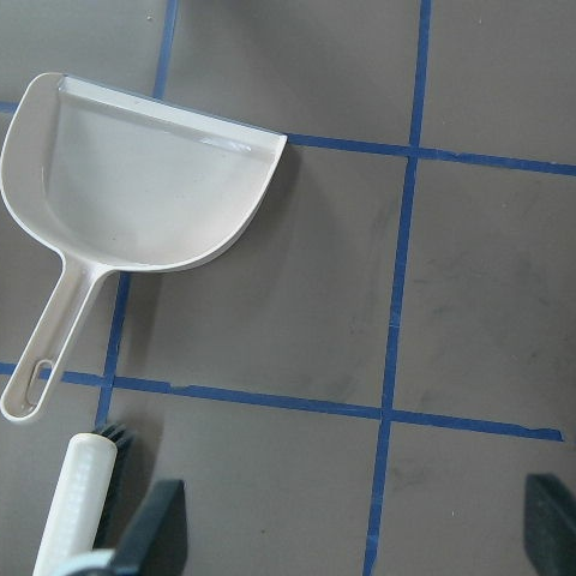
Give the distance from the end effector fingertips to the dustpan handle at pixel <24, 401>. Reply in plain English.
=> The distance from the fingertips to the dustpan handle at pixel <24, 401> is 0.371 m.
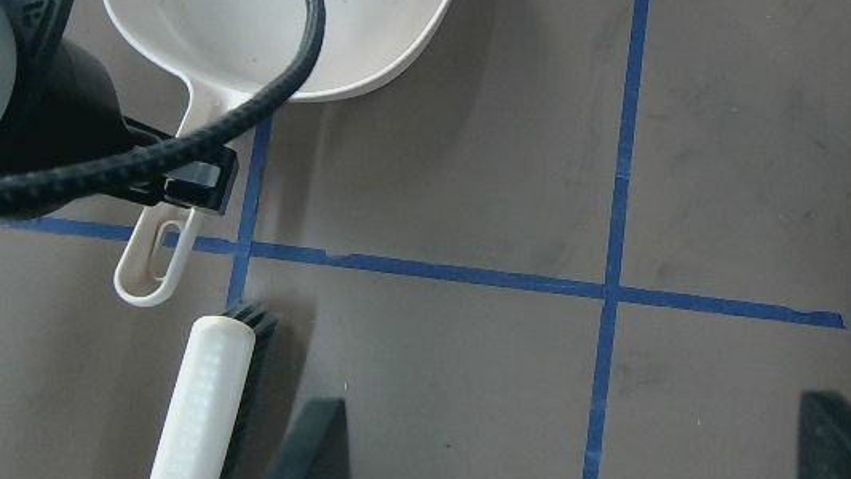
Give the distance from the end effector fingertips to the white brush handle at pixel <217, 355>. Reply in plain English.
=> The distance from the fingertips to the white brush handle at pixel <217, 355> is 0.332 m.
